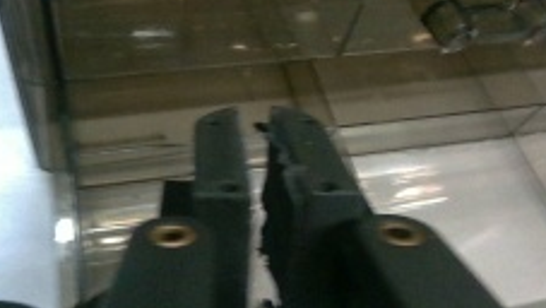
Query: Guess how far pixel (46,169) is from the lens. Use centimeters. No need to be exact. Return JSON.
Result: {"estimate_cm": 15}
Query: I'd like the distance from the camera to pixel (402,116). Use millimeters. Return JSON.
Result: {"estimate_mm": 189}
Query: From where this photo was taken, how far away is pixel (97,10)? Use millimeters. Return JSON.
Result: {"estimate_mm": 105}
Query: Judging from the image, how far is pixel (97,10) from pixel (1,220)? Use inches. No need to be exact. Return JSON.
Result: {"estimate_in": 3}
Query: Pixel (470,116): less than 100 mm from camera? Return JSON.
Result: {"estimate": false}
